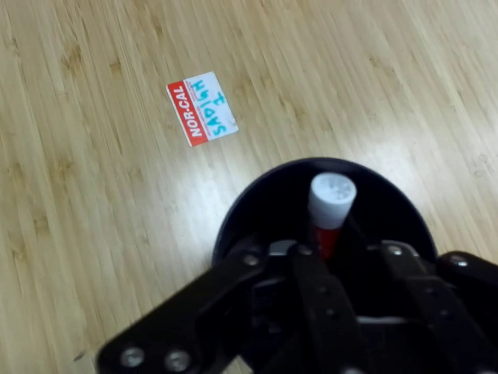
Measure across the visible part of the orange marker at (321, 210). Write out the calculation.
Actual size: about 1.6 cm
Opposite edges: (307, 205), (344, 220)
Apparent size = sqrt((344 - 307)^2 + (220 - 205)^2) = 40 px
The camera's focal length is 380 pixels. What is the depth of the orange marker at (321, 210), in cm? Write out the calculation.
Depth = focal length * actual size / apparent size = 380 * 1.6 / 40 = 15.2 cm
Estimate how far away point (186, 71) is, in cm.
27.9
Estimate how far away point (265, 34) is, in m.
0.298
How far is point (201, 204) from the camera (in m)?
0.257
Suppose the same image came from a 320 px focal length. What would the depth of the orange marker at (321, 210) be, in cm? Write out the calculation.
Depth = focal length * actual size / apparent size = 320 * 1.6 / 40 = 12.8 cm
